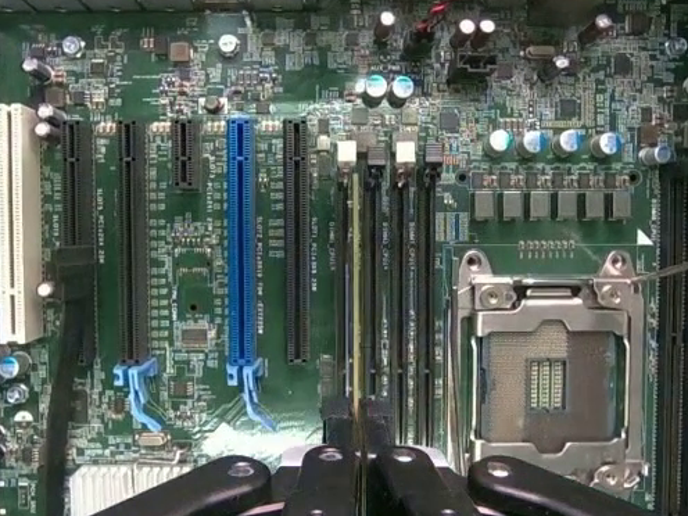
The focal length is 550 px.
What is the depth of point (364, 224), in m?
0.206
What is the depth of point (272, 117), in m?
0.207
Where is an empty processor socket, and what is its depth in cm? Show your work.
Location: (549, 368)
Edges: (453, 367), (643, 370)
Size in pixels = √((643 - 453)² + (370 - 367)²) = 190 px
True size ≈ 7.4 cm
Depth = focal length × true size / size in pixels = 550 × 7.4 / 190 = 21.4 cm
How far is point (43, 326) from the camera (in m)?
0.207
